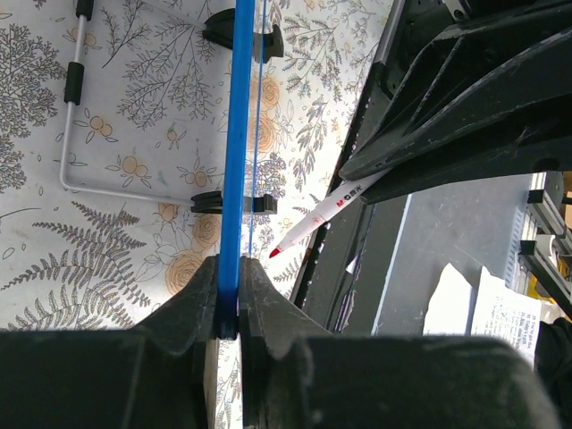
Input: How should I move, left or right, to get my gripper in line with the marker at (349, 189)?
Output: Right.
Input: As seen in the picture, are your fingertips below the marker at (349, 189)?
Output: Yes.
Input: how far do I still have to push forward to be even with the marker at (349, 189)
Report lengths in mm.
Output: 54 mm.
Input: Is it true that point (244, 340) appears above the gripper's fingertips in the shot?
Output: No.
